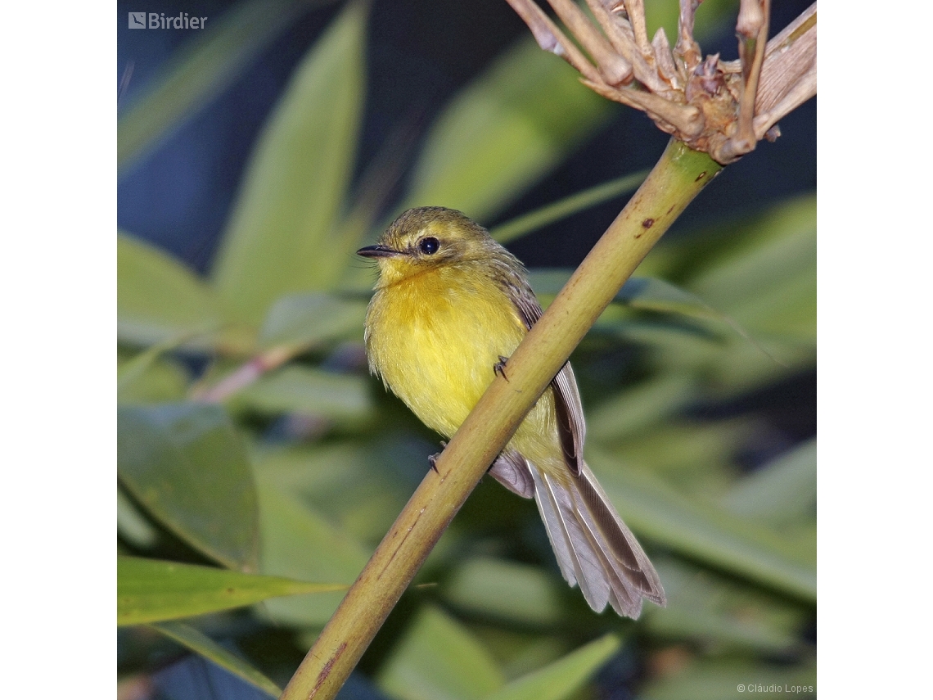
is the yellow bird @ x=463, y=354 thinner than 0.07 m across
Answer:
Yes.
what is distance between the yellow bird @ x=463, y=354 and the green leaf @ x=193, y=590
Use metres. Reply in plain English.
Answer:
Straight-line distance, the yellow bird @ x=463, y=354 to the green leaf @ x=193, y=590: 0.082 m.
Which of the two, the yellow bird @ x=463, y=354 or the green leaf @ x=193, y=590, is further from the camera? Use a full sentence.
Answer:
Looking at the yellow bird @ x=463, y=354 and the green leaf @ x=193, y=590, the one further back is the yellow bird.
